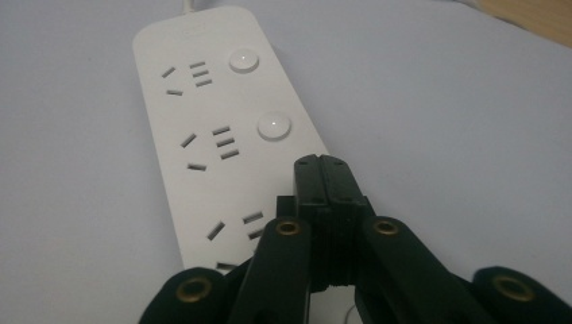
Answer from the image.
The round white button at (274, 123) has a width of 1.4 centimeters.
